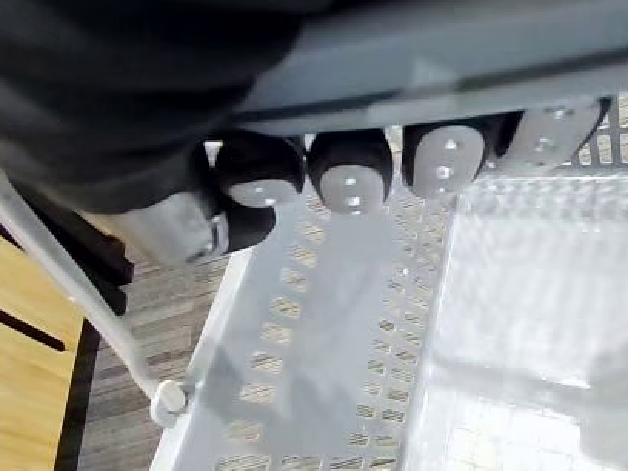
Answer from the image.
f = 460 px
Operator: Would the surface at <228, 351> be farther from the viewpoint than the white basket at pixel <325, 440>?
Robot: no
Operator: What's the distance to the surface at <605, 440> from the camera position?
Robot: 26.3cm
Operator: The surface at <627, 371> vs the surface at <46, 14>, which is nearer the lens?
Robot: the surface at <46, 14>
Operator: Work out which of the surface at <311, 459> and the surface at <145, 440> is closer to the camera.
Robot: the surface at <311, 459>
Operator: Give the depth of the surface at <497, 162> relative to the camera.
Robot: 8.7cm
